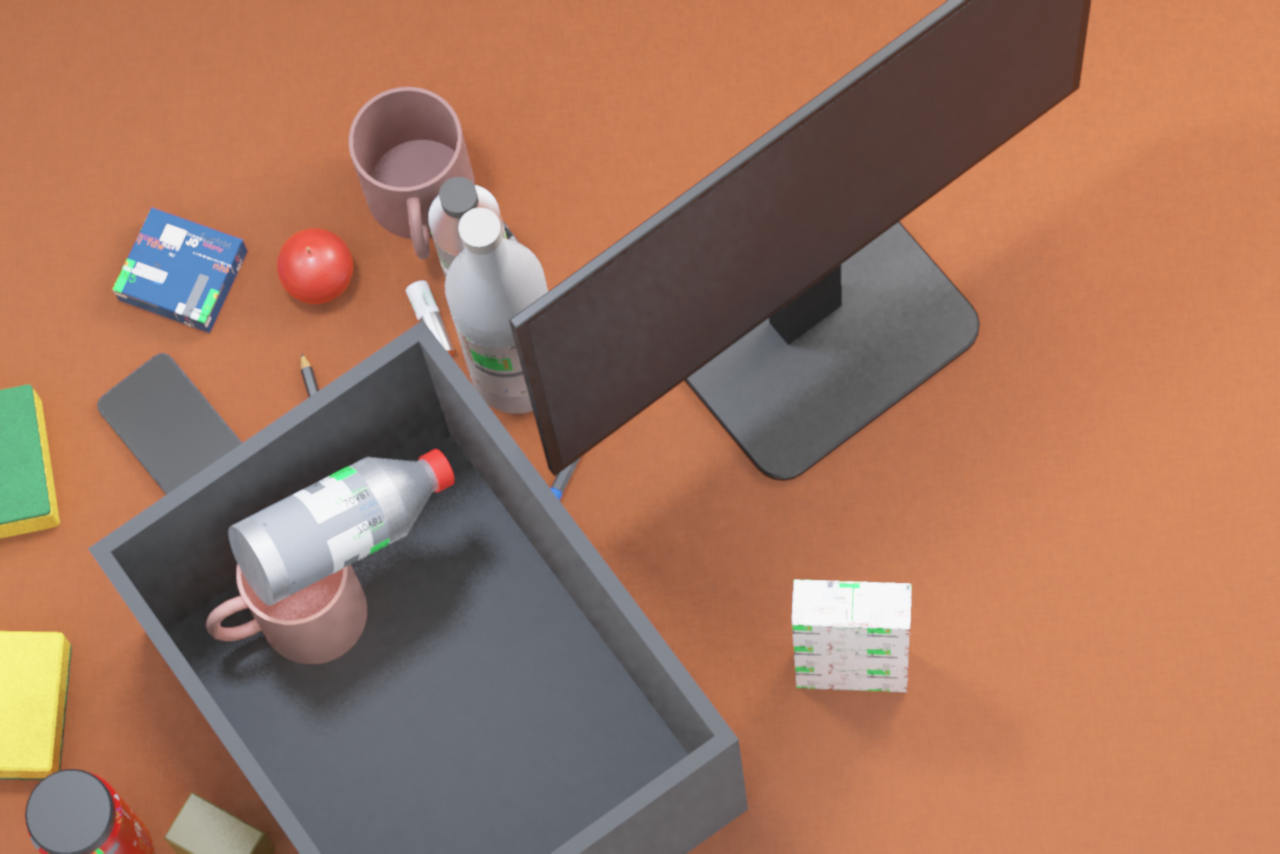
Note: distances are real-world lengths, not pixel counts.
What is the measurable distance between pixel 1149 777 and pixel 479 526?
1.840 feet

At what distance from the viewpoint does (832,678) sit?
8.961ft

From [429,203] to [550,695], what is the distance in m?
0.41

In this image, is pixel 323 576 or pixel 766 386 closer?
pixel 323 576

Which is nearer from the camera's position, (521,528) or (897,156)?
(897,156)

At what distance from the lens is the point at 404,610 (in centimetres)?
280.1

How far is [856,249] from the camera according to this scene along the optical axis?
2734mm

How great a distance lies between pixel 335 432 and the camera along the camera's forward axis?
2687 mm

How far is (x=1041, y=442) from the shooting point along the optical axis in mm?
2818

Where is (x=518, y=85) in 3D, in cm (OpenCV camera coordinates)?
(-10.1, -28.4, 294.8)

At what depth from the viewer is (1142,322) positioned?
284.7cm

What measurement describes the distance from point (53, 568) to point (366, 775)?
310 millimetres

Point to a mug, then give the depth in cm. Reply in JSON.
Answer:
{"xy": [407, 159], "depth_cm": 292.8}

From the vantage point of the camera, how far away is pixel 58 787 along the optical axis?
2.62m

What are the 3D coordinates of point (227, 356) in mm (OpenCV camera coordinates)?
(-335, -57, 2884)

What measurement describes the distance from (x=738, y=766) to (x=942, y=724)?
22.3 centimetres

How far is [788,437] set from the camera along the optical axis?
9.258ft
